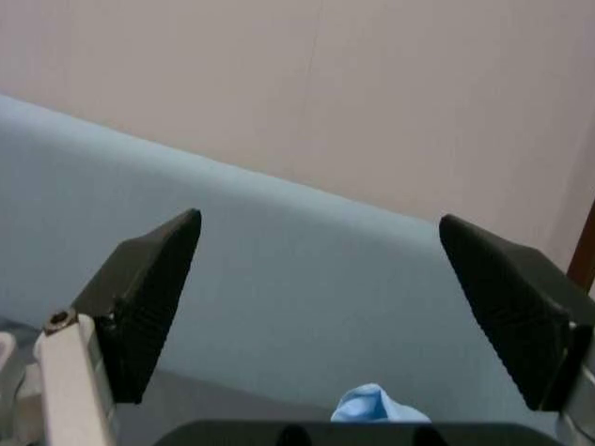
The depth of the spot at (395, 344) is 71.9cm.
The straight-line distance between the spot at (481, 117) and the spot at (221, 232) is 61.5cm.
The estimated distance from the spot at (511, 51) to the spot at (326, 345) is 64.0cm.
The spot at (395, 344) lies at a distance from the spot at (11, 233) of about 88.8cm.
